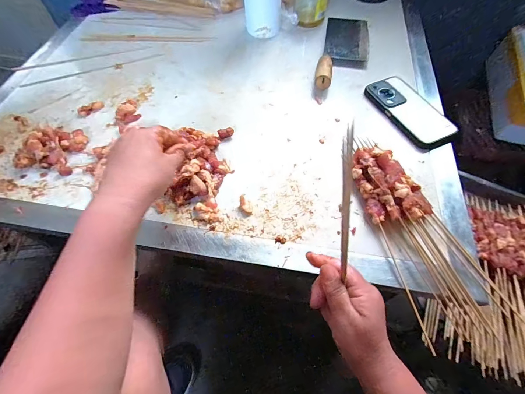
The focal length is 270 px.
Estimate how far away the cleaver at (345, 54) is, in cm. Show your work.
Edges: (341, 18), (323, 91)
True span ≈ 16.4 cm
Span in the image = √((341 - 323)² + (91 - 18)²) = 75 px
Depth = focal length × true span / span in the image = 270 × 16.4 / 75 = 59.0 cm
